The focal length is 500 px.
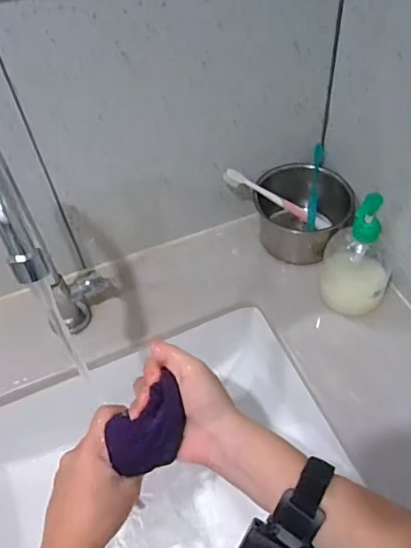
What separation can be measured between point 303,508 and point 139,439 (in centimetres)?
14.3

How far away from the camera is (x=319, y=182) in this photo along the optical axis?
723 mm

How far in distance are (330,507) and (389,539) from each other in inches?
1.82

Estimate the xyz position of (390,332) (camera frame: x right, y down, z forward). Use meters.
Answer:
(0.246, 0.077, 0.623)

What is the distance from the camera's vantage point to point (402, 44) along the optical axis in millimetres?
493

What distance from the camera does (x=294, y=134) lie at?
68.0cm

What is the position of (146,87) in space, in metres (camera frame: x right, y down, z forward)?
(-0.056, -0.199, 0.554)

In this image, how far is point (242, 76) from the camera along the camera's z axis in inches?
23.23

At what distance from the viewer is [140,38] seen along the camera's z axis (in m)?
0.515

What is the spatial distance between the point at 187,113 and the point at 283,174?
175 millimetres

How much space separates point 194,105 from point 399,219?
282 millimetres

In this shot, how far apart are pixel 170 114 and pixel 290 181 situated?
20.4 cm

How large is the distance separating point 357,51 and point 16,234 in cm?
43.2

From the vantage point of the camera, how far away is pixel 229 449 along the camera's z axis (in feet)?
1.311

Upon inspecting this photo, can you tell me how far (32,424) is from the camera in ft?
2.338

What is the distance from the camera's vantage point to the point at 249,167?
686 mm

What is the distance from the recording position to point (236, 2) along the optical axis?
1.706ft

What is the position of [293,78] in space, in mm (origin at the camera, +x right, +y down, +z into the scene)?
(115, -243, 617)
